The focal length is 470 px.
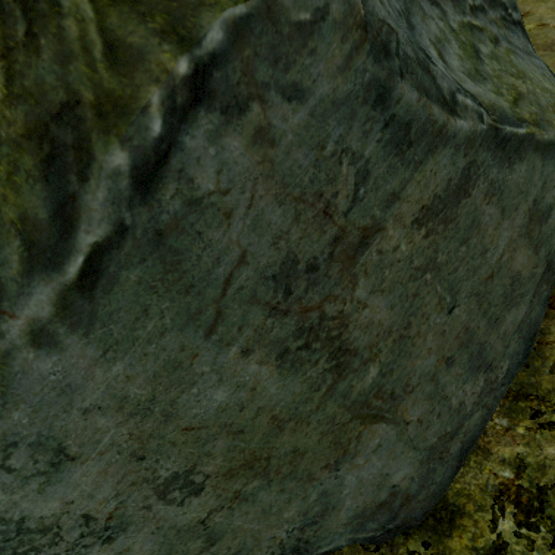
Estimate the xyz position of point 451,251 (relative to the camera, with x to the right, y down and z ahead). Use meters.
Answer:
(0.53, -0.08, 1.56)

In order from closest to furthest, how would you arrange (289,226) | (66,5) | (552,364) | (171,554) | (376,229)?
(66,5) → (289,226) → (376,229) → (171,554) → (552,364)

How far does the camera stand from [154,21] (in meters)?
0.72

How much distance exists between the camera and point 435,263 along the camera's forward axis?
1.53 metres

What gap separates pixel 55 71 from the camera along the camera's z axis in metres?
0.71

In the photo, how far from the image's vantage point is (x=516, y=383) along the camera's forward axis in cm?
252

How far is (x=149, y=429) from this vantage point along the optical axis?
3.57ft

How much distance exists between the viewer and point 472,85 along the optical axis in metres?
1.59

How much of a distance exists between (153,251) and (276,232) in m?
0.29

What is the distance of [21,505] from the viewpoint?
100 cm

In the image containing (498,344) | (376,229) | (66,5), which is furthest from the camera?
(498,344)

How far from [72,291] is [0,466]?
1.47ft

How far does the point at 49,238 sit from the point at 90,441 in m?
0.50

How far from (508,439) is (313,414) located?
1363 mm

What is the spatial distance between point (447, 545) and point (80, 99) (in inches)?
89.3

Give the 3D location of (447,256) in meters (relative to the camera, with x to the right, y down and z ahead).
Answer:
(0.51, -0.07, 1.55)

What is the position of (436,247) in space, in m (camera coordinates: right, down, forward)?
(0.47, -0.09, 1.50)

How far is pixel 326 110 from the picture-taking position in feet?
3.23

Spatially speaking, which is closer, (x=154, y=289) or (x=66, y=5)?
(x=66, y=5)

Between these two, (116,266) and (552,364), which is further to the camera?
(552,364)

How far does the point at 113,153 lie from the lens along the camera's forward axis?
2.42ft

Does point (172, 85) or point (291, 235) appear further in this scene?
point (291, 235)

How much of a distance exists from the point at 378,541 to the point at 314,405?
1121 mm
